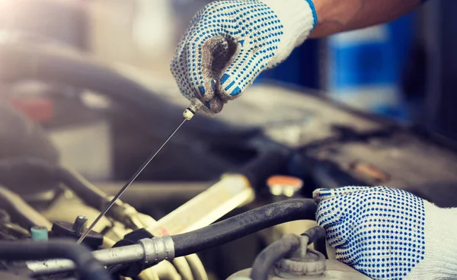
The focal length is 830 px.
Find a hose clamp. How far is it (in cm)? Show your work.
Pixel: (158, 249)
Opposite edges: (143, 249), (174, 248)
Apparent size = sqrt((174 - 143)**2 + (249 - 248)**2) = 31 px
Real size ~ 3.3 cm
Depth = focal length * real size / apparent size = 830 * 3.3 / 31 = 88.4 cm
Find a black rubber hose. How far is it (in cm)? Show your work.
Pixel: (243, 225)
Opposite edges: (174, 246), (314, 204)
Apparent size = sqrt((314 - 174)**2 + (246 - 204)**2) = 146 px
Real size ~ 16.4 cm
Depth = focal length * real size / apparent size = 830 * 16.4 / 146 = 93.2 cm
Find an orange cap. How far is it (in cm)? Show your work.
Pixel: (284, 185)
Opposite edges: (266, 184), (302, 186)
Apparent size = sqrt((302 - 266)**2 + (186 - 184)**2) = 36 px
Real size ~ 5.0 cm
Depth = focal length * real size / apparent size = 830 * 5.0 / 36 = 115.3 cm
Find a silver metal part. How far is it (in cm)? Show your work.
Pixel: (113, 256)
Opposite edges: (29, 268), (174, 247)
Apparent size = sqrt((174 - 29)**2 + (268 - 247)**2) = 147 px
Real size ~ 15.4 cm
Depth = focal length * real size / apparent size = 830 * 15.4 / 147 = 87.0 cm
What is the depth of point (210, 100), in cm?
103.7
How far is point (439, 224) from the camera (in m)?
0.931
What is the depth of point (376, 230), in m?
0.901
